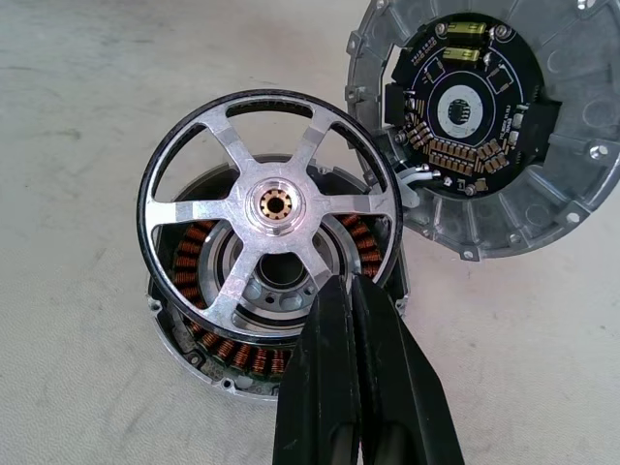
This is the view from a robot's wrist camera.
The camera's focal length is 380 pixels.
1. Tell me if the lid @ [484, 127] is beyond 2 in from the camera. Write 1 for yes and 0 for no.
1
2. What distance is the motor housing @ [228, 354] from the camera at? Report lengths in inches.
About 4.8 in from the camera.
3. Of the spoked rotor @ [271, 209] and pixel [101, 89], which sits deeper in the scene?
Pixel [101, 89] is the farther one.
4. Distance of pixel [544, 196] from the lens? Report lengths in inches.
The camera is 4.0 in from pixel [544, 196].
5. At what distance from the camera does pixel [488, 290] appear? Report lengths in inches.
Roughly 6.7 in.
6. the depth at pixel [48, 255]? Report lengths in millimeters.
154 mm or so.
